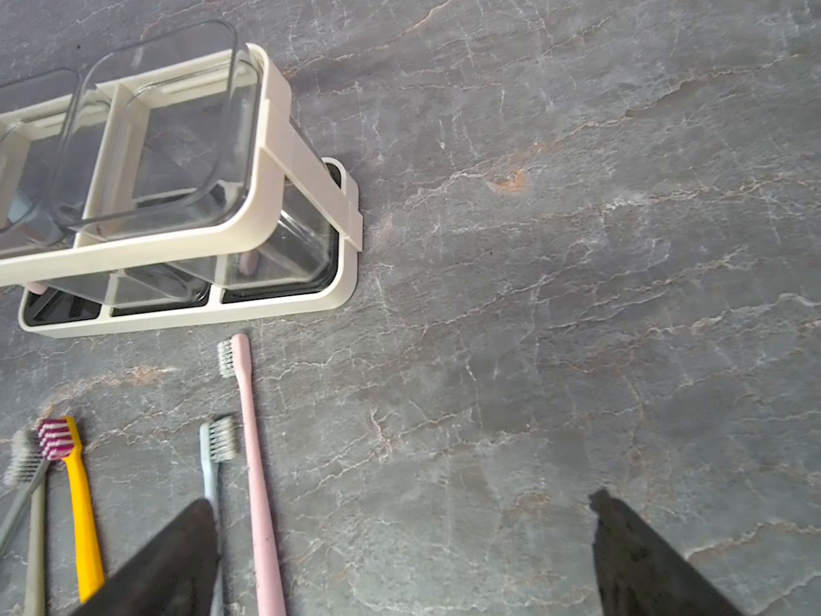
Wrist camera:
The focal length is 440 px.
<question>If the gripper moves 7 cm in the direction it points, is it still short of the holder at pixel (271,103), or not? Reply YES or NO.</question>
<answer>YES</answer>
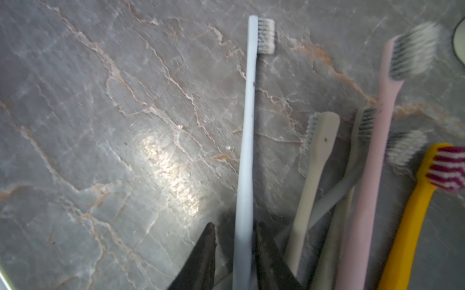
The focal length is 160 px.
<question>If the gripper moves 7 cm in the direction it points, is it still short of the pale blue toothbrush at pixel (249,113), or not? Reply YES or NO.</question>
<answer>NO</answer>
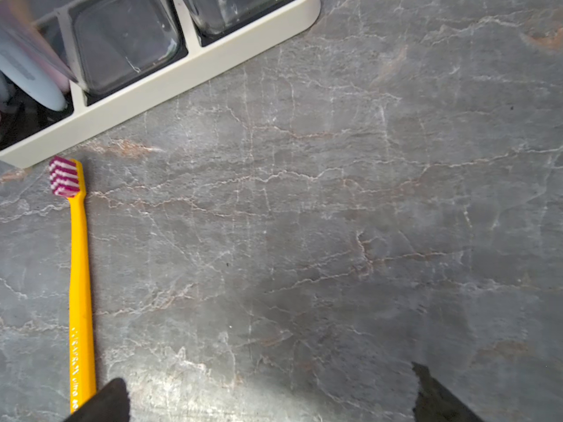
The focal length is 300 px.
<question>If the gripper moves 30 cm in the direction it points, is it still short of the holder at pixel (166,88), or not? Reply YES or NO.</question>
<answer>NO</answer>
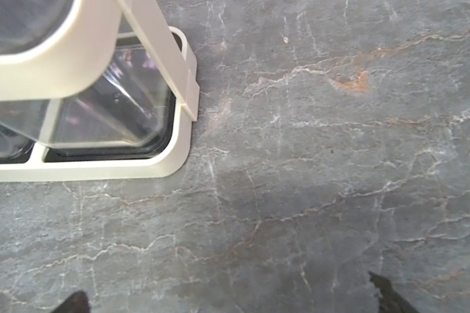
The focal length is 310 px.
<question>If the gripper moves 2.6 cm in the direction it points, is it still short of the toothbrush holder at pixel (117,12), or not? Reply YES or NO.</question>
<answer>YES</answer>
